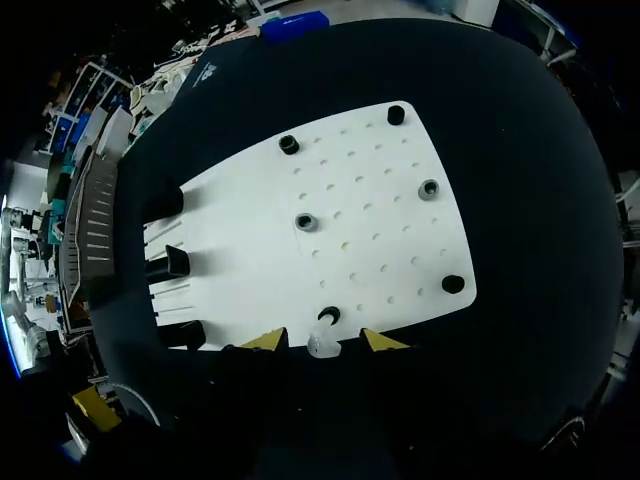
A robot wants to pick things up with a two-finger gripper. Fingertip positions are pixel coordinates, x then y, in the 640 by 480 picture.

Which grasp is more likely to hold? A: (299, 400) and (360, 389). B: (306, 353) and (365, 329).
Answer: B

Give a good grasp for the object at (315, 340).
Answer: [[300, 332], [357, 319]]

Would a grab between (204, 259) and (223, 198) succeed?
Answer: No

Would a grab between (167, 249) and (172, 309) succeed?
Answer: No

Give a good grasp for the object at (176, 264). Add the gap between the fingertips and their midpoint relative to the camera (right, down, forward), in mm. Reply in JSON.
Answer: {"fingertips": [[189, 228], [192, 295]], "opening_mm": 57, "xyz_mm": [-111, 9, 149]}

